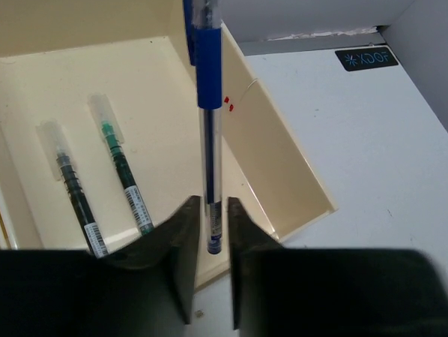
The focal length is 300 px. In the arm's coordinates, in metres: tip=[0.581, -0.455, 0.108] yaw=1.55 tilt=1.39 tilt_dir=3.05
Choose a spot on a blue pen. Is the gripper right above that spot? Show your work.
Blue pen: at (204, 25)
Spot straight below the gripper: (213, 203)
Gap right in the picture ≈ -0.028 m
Gap up in the picture ≈ 0.030 m
Picture right, in the arm's axes = (cos(yaw), sin(yaw)) = (cos(1.55), sin(1.55)) = (0.021, 1.000)
Picture up, in the arm's axes = (-sin(yaw), cos(yaw)) = (-1.000, 0.021)
Move = gap right · picture right + gap up · picture up = -0.028 · (0.021, 1.000) + 0.030 · (-1.000, 0.021) = (-0.031, -0.027) m
New position = tip + move = (0.581, -0.455) + (-0.031, -0.027) = (0.550, -0.482) m
Length of the move = √((-0.031)² + (-0.027)²) = 0.041 m
Lined up (within 0.02 m)? 0.041 ≥ 0.02, so no
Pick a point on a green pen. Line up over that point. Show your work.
Green pen: at (99, 103)
Spot straight below the gripper: (213, 203)
Gap right in the picture ≈ -0.076 m
Gap up in the picture ≈ 0.104 m
Picture right, in the arm's axes = (cos(yaw), sin(yaw)) = (cos(1.55), sin(1.55)) = (0.021, 1.000)
Picture up, in the arm's axes = (-sin(yaw), cos(yaw)) = (-1.000, 0.021)
Move = gap right · picture right + gap up · picture up = -0.076 · (0.021, 1.000) + 0.104 · (-1.000, 0.021) = (-0.106, -0.074) m
New position = tip + move = (0.581, -0.455) + (-0.106, -0.074) = (0.475, -0.529) m
Length of the move = √((-0.106)² + (-0.074)²) = 0.129 m
Lined up before moving (within 0.02 m)? 0.129 ≥ 0.02, so no
